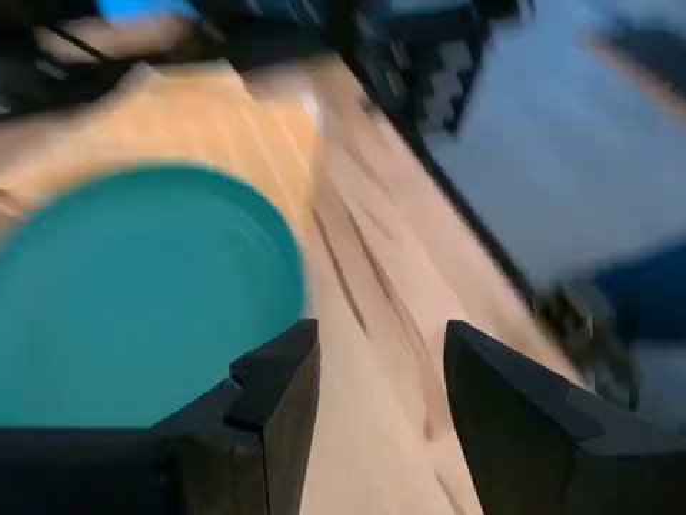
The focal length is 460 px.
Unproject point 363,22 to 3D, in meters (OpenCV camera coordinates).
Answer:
(0.026, -0.307, 0.607)

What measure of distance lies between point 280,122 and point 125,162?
17.3 centimetres

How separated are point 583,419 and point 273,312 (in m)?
0.29

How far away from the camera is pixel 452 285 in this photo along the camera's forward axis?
417 millimetres

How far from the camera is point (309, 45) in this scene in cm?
61.8

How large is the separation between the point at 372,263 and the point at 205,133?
0.24 meters

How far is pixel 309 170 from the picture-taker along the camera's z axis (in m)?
0.48

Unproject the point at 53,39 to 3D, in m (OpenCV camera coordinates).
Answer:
(-0.317, -0.238, 0.491)

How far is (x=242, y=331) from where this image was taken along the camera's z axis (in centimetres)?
33.8

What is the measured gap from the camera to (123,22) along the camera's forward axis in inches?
24.76

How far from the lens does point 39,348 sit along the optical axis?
0.31 metres

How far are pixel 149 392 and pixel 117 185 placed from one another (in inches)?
6.81

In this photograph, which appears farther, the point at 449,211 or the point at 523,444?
the point at 449,211

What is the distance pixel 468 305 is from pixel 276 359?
34.7 centimetres

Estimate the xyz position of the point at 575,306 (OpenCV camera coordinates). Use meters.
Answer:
(0.177, 0.038, 0.359)

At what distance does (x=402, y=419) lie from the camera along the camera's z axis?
0.34 metres

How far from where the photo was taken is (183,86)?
53.5 centimetres

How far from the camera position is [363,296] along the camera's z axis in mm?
403

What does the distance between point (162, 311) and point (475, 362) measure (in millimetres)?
306

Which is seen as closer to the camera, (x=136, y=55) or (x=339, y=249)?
(x=339, y=249)

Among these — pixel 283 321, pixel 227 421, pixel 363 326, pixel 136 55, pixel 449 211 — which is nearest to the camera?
pixel 227 421

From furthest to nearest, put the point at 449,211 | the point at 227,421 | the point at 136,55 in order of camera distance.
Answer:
the point at 136,55, the point at 449,211, the point at 227,421

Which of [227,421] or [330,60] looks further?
[330,60]
